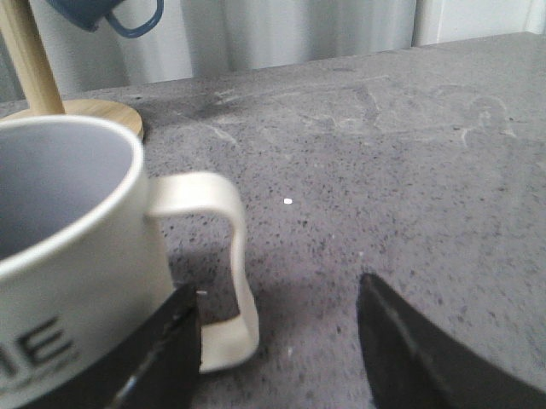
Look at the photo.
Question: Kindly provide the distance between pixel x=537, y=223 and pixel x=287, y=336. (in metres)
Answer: 0.155 metres

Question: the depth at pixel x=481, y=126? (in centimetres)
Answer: 32.8 centimetres

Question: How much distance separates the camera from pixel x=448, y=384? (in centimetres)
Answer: 6.5 centimetres

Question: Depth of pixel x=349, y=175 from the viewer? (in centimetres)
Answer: 28.1 centimetres

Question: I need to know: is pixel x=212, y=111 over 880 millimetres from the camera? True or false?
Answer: false

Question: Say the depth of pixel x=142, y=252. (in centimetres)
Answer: 11.2 centimetres

